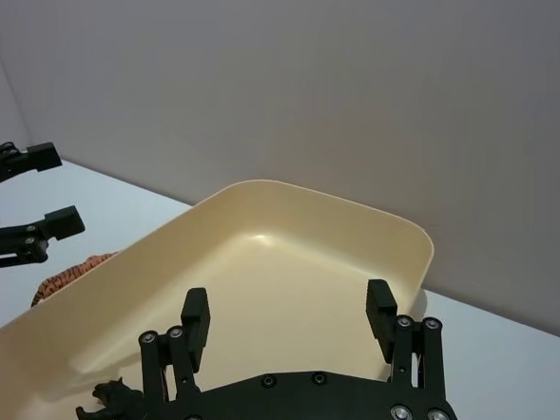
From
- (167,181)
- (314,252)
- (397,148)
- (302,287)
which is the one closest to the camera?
(397,148)

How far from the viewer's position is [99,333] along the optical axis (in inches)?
13.53

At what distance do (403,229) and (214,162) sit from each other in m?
0.26

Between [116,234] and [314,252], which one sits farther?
[116,234]

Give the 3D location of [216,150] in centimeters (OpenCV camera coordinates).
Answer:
(-8.4, -7.8, 49.6)

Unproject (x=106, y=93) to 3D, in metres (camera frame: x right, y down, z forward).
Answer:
(-0.257, -0.173, 0.556)

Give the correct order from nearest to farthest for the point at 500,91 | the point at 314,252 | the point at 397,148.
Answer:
the point at 500,91, the point at 397,148, the point at 314,252

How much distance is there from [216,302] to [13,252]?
0.21 m

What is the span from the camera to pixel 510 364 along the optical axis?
33.6 centimetres

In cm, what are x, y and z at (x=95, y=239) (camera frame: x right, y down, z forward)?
(-25.0, 4.1, 50.5)

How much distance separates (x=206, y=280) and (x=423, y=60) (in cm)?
31.4

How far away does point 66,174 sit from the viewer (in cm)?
65.2

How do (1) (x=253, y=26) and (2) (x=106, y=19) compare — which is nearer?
(1) (x=253, y=26)

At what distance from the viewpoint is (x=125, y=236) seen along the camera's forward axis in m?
0.51

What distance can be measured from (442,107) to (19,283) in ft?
1.62

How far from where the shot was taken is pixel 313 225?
1.482ft

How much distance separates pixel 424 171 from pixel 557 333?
211mm

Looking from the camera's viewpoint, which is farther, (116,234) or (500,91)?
(116,234)

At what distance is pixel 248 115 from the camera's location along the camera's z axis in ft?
1.45

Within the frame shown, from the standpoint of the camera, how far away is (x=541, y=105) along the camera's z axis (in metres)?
0.29

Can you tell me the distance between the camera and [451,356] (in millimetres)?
344

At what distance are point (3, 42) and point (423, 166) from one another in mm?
704

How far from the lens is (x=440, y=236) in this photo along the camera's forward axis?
1.272 ft
